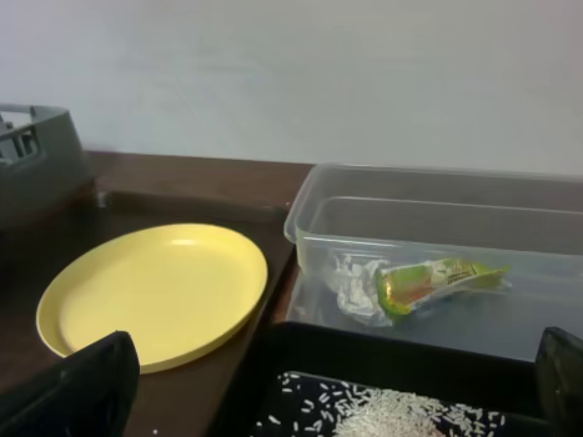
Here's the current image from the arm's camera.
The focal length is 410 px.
closer to camera: pixel (x=195, y=351) or pixel (x=104, y=60)?
pixel (x=195, y=351)
Out of pixel (x=195, y=327) and pixel (x=297, y=411), which is closer in?
pixel (x=297, y=411)
Give an estimate of the distance between pixel (x=195, y=327) and pixel (x=318, y=317).
roughly 9.9 centimetres
Estimate how far from the lens pixel (x=318, y=317) is.
roughly 32.5 centimetres
Find the distance between pixel (x=297, y=411) and pixel (x=195, y=351).
roughly 8.7 centimetres
Please give distance of pixel (x=104, y=60) from pixel (x=307, y=265).
roughly 51.3 centimetres
